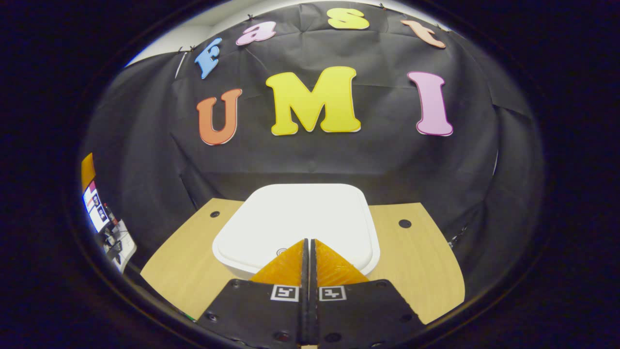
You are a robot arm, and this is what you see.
Work out how far the wooden table at (x=421, y=261) is from the spot at pixel (x=203, y=249). Use inches.
30.6
Camera-to-spot at pixel (x=298, y=79) range? Use inches.
18.4
Which is farther from the spot the photo was taken from, the spot at pixel (x=322, y=126) or the wooden table at (x=421, y=261)?
spot at pixel (x=322, y=126)
Let me check the distance from the spot at pixel (x=298, y=79) to the spot at pixel (x=359, y=110). Use inches.
10.7
distance camera the spot at pixel (x=267, y=80)
Use inches.
19.2
40in: is the spot at pixel (x=217, y=93) farther than that from the camera? Write 1 for yes and 0 for no.
0
